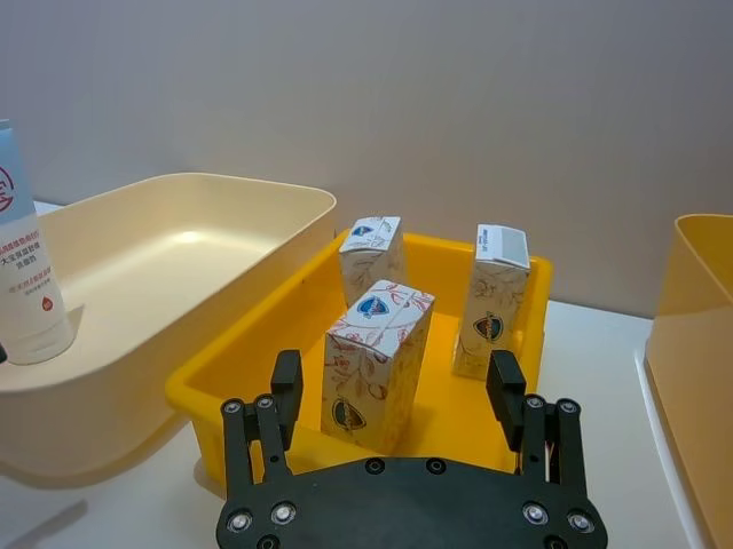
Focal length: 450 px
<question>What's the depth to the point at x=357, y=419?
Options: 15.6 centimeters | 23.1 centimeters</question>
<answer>23.1 centimeters</answer>
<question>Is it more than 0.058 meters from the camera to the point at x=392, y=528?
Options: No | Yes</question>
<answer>Yes</answer>
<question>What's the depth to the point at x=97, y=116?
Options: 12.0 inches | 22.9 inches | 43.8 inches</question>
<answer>22.9 inches</answer>
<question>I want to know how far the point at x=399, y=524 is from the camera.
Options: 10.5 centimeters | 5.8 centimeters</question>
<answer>10.5 centimeters</answer>
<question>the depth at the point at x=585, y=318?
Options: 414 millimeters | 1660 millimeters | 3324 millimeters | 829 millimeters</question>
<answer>414 millimeters</answer>
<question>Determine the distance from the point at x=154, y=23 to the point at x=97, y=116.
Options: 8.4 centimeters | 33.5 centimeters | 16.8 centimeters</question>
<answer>16.8 centimeters</answer>
